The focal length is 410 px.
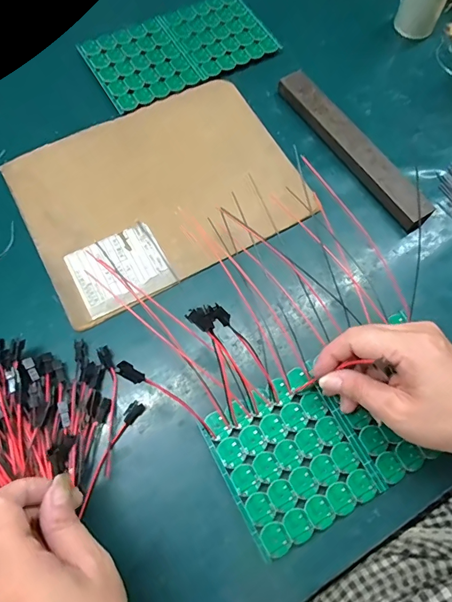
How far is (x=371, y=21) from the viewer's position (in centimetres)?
53.5

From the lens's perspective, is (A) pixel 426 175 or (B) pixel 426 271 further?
(A) pixel 426 175

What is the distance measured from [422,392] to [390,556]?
0.179m

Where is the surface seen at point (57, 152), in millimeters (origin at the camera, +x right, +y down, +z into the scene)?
(-168, -148, 415)

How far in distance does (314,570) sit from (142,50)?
538mm

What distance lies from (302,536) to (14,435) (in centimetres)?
21.8

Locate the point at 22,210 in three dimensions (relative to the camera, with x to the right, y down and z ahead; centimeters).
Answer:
(-19.2, -8.5, 39.1)

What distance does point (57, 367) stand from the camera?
0.328 metres

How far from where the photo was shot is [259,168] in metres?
0.415

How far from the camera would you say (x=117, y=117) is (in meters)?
0.438

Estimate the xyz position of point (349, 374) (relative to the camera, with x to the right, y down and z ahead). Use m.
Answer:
(0.088, 0.053, 0.286)

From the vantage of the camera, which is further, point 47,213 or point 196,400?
point 47,213

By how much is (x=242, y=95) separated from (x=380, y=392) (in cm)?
35.5

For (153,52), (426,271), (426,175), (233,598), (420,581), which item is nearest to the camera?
(233,598)

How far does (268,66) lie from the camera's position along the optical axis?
0.476 m

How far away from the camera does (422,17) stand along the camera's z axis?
48.3 cm

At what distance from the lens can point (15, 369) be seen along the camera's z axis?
0.305 meters

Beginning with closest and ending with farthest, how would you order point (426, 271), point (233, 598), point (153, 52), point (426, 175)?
1. point (233, 598)
2. point (426, 271)
3. point (426, 175)
4. point (153, 52)

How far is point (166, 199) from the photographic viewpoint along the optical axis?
1.316ft

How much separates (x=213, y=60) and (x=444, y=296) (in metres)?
0.357

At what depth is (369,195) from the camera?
1.339 feet

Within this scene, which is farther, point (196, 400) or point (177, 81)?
point (177, 81)

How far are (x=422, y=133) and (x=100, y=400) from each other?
42.3 centimetres
